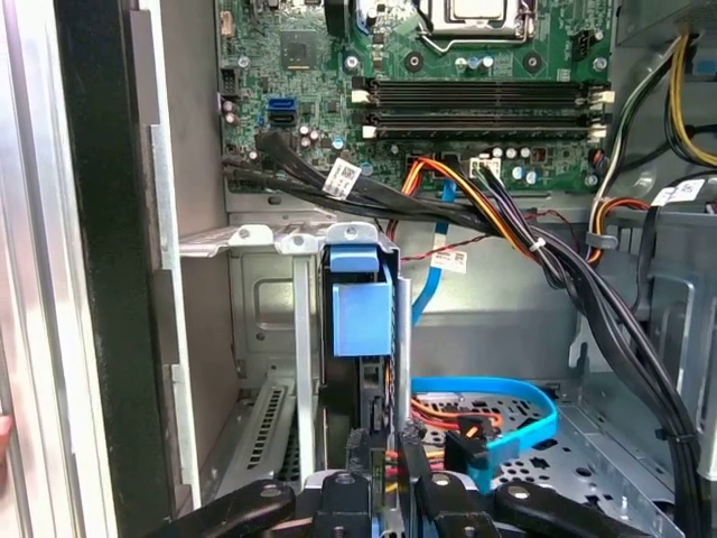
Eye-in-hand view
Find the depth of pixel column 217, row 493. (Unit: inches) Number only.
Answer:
7.7
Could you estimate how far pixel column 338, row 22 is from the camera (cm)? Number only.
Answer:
22.7
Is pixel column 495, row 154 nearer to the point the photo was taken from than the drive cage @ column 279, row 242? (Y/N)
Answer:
N
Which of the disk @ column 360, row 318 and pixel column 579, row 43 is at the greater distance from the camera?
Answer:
pixel column 579, row 43
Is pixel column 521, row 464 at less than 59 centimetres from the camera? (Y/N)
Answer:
Y
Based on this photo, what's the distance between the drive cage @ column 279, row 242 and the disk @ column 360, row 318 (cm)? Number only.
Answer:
3.9
